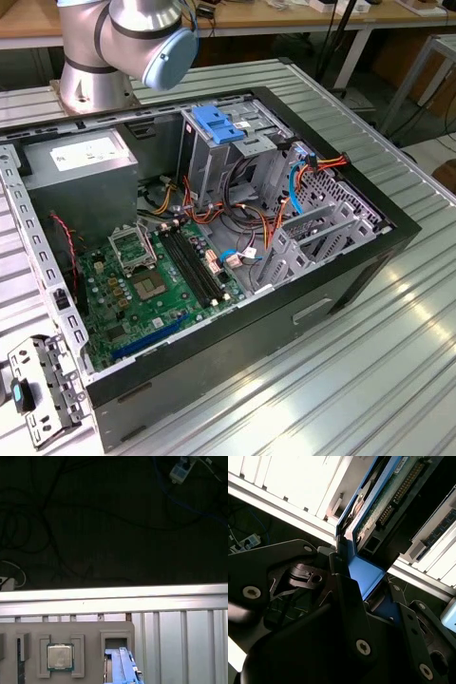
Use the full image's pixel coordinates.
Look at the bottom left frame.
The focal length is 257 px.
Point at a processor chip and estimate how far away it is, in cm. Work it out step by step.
Pixel: (59, 656)
Edge pixels: (47, 657), (73, 657)
Apparent span = 73 − 47 = 26 px
Real span ≈ 3.6 cm
Distance = focal length × real span / apparent span = 257 × 3.6 / 26 = 35.6 cm
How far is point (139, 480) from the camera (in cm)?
119.6
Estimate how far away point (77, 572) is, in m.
1.19
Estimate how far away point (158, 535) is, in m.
1.20
